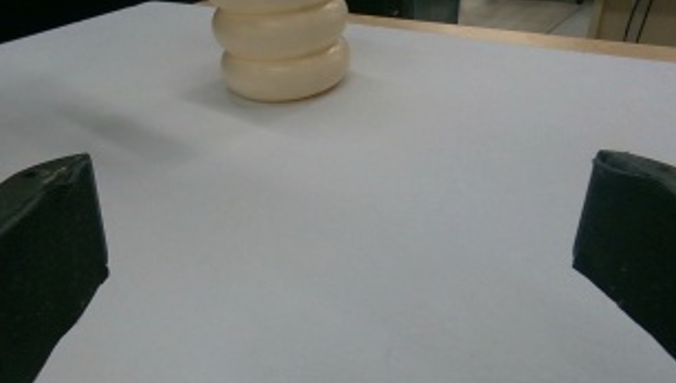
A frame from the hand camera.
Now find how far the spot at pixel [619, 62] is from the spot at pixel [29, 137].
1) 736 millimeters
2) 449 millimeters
2)

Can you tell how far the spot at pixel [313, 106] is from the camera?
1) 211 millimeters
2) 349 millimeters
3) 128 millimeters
2)

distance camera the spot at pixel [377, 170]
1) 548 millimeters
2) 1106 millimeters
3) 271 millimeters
3)

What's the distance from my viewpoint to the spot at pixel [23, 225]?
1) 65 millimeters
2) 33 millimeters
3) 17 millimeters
1)

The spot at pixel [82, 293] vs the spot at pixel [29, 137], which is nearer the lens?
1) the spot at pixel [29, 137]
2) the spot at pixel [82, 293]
2)

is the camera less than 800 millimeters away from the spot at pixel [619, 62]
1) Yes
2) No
1)

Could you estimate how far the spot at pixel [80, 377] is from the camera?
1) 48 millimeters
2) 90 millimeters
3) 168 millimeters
3)

